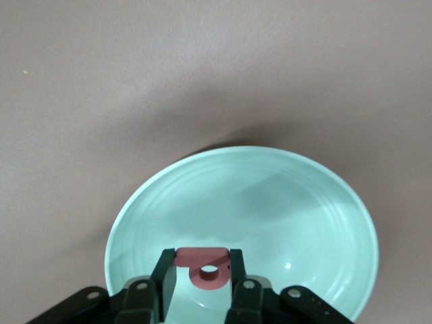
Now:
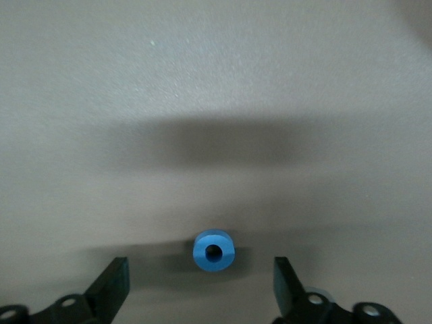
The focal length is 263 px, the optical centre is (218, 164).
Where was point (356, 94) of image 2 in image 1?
out of view
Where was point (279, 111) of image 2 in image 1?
out of view
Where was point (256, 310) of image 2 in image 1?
out of view
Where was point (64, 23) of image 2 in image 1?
out of view
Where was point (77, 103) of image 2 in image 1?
out of view
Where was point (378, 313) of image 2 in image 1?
on the gripper
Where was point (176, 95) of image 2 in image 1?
out of view
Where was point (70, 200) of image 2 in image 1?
[413, 17]
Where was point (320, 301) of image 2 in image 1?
on the gripper
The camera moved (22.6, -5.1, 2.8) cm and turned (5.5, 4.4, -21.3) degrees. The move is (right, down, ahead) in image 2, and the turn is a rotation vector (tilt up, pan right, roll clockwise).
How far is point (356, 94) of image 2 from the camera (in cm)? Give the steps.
In image 1: out of view, so can't triangulate
Depth by eye ≈ 14.9 cm
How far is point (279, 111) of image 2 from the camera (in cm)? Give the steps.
In image 1: out of view, so can't triangulate
Depth by eye ≈ 15.0 cm
